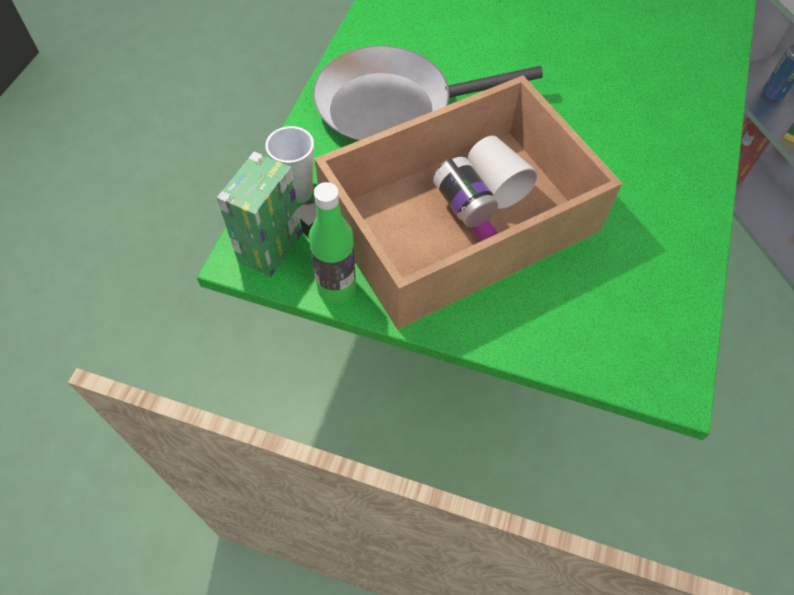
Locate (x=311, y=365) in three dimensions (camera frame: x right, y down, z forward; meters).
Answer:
(-0.226, 0.180, 1.835)

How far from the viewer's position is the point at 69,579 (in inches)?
61.34

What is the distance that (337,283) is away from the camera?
1.005m

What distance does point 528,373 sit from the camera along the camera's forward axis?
39.42 inches

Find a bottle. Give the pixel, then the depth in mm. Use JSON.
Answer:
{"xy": [332, 248], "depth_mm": 931}

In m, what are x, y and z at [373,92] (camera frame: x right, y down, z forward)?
(-0.043, -0.379, 1.279)

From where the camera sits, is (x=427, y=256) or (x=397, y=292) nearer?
(x=397, y=292)

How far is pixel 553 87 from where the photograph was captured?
1.300m

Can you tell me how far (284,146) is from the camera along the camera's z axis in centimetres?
110.8

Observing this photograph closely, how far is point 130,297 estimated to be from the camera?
1.930 metres

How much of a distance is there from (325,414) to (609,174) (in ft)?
3.304

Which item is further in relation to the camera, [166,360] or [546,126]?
[166,360]

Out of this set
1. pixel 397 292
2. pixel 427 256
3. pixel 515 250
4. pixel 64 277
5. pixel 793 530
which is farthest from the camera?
pixel 64 277

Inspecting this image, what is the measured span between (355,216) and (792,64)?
1.477m

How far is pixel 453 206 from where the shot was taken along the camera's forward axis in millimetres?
1070

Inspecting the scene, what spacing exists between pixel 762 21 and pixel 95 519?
2135 millimetres

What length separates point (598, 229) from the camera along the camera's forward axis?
112.2 centimetres

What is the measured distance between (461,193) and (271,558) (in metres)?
1.002
